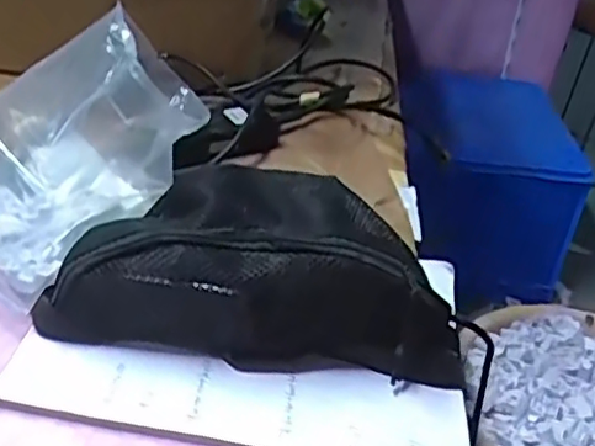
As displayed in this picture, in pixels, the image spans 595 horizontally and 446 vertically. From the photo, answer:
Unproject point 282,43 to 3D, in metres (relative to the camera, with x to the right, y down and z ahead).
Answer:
(-0.023, -0.279, 1.169)

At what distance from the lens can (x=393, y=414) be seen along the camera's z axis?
48.7cm

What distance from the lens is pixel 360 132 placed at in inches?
35.95

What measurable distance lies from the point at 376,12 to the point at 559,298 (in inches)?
43.33

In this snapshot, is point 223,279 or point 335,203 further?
point 335,203

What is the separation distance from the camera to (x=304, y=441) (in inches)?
17.90

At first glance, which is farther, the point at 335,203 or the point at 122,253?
the point at 335,203

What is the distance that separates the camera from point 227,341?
1.655 feet

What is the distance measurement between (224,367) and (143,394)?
57 millimetres

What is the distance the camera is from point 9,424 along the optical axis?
449mm

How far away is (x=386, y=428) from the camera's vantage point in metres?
0.475

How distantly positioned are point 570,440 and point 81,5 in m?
0.814

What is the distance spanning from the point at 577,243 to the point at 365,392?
225.0cm

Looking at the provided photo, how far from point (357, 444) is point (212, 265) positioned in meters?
0.144

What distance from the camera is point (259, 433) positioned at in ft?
1.512

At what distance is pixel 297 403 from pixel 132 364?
114mm

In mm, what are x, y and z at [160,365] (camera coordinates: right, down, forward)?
(-92, 96, 502)

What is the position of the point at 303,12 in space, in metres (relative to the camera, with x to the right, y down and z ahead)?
(0.011, -0.389, 1.390)

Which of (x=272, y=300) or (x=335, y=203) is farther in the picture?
(x=335, y=203)

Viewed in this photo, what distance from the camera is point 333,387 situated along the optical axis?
49.9 centimetres

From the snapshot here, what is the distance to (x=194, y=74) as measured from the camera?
90.7cm
